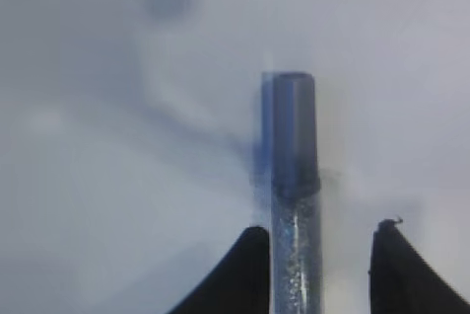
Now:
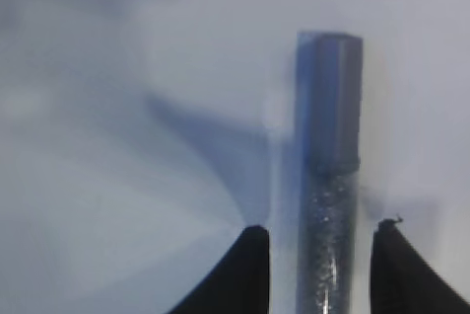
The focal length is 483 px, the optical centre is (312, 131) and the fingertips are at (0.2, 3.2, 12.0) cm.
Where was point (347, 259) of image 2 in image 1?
[315, 272]
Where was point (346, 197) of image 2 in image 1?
[309, 216]
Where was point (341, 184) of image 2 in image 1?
[304, 205]
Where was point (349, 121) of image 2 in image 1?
[307, 149]
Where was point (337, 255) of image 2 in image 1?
[305, 269]
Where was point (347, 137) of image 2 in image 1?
[306, 163]
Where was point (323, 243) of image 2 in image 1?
[291, 259]
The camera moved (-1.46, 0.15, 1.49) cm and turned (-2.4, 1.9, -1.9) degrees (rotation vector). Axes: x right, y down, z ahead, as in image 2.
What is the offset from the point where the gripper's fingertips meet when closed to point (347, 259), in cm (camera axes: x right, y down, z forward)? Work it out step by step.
Same point in image 1: (315, 272)
Lens distortion: small
Without the rotation = (315, 272) rotated by (2.4, -1.9, 1.9) degrees = (295, 250)
Parallax in x = 295 - 347 = -52 px
Pixels from centre = 295 - 312 = -17 px
Depth = (focal length * move right - pixels from centre * move ahead) / parallax = (483 * (-1.46) - (-17) * 1.49) / (-52) = (-705.18 - (-25.33)) / (-52) = -679.85 / (-52) = 13.1 cm
Right of the camera = (x - centre x) * depth / focal length = (347 - 312) * 13.1 / 483 = 0.9 cm
Down from the camera = (y - centre y) * depth / focal length = (259 - 131) * 13.1 / 483 = 3.5 cm
From the fingertips = (right, down, depth) - fingertips = (0.9, 3.5, 13.1) - (0.2, 3.2, 12.0) = (0.7, 0.3, 1.1) cm
Between the fingers? maybe
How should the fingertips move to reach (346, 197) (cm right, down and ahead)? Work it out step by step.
Same point in image 1: (309, 216)
Lens distortion: small
Without the rotation = (309, 216) rotated by (2.4, -1.9, 1.9) degrees = (291, 195)
Parallax in x = 291 - 346 = -55 px
Pixels from centre = 291 - 312 = -21 px
Depth = (focal length * move right - pixels from centre * move ahead) / parallax = (483 * (-1.46) - (-21) * 1.49) / (-55) = (-705.18 - (-31.29)) / (-55) = -673.89 / (-55) = 12.3 cm
Right of the camera = (x - centre x) * depth / focal length = (346 - 312) * 12.3 / 483 = 0.9 cm
Down from the camera = (y - centre y) * depth / focal length = (197 - 131) * 12.3 / 483 = 1.7 cm
From the fingertips = (right, down, depth) - fingertips = (0.9, 1.7, 12.3) - (0.2, 3.2, 12.0) = (0.7, -1.5, 0.3) cm
Between the fingers? maybe
